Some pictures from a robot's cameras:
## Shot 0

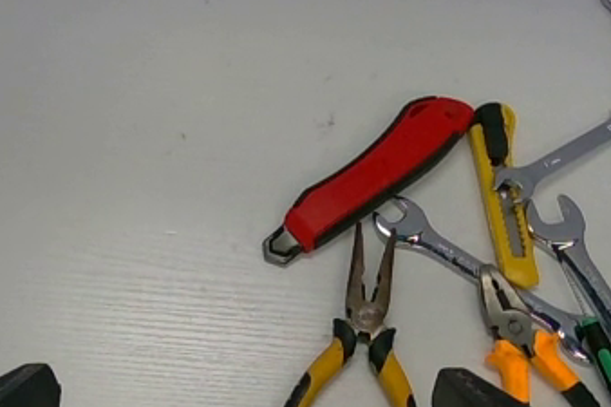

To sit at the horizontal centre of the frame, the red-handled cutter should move left.
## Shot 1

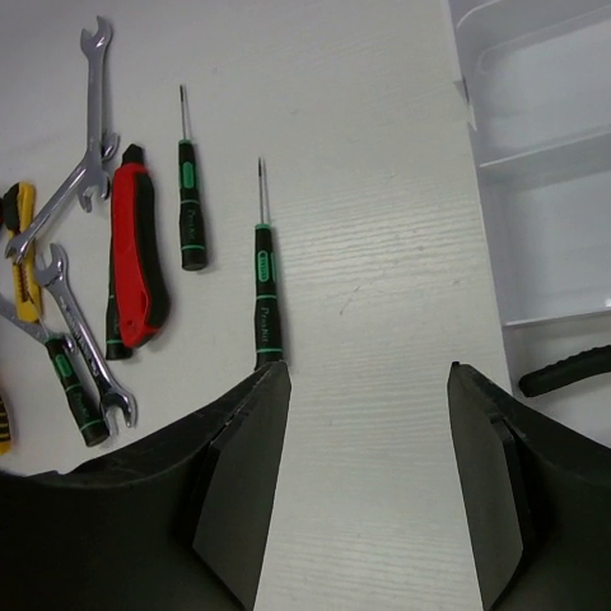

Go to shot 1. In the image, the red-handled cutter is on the left.
